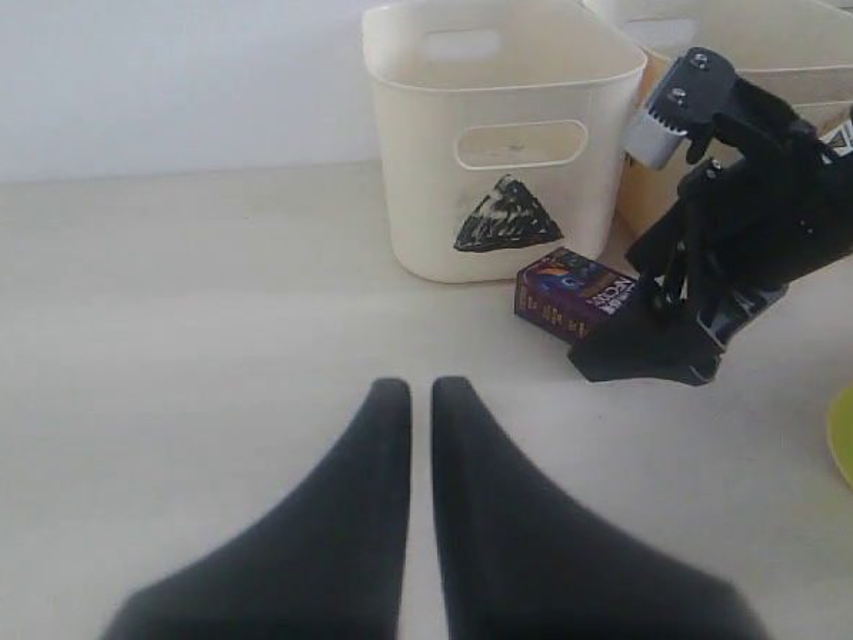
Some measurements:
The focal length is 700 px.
**After going 30 inches forward, am I still short of the triangle bin at (x=426, y=169)?**
No.

**Are you pointing at the triangle bin at (x=426, y=169) closely enough that the miss is under 2 inches?**
Yes.

